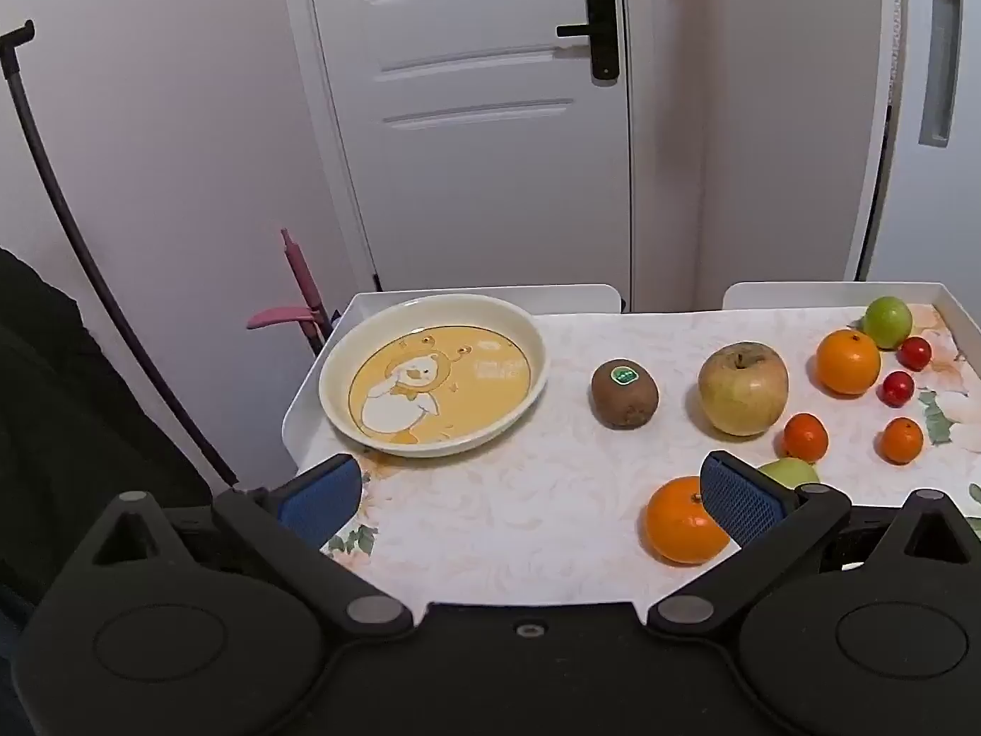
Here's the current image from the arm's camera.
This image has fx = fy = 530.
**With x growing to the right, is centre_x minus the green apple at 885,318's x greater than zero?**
No

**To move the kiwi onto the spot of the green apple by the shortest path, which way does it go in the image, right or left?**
Right

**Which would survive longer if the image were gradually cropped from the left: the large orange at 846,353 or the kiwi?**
The large orange

